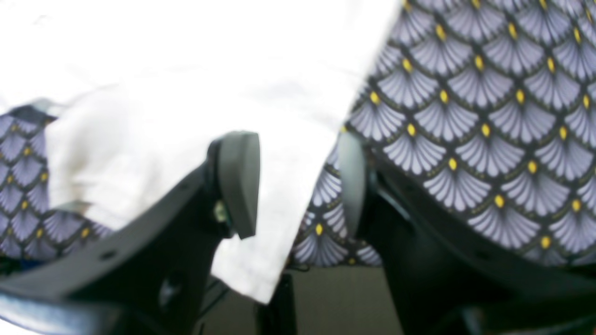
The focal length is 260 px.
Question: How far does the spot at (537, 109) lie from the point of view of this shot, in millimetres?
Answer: 151 mm

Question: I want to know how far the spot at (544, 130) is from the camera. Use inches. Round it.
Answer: 6 in

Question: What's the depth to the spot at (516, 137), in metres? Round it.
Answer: 0.15 m

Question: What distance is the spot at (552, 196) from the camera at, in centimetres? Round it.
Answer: 14 cm

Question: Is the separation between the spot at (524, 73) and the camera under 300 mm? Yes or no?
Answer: yes

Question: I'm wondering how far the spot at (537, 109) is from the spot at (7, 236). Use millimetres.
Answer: 391 mm

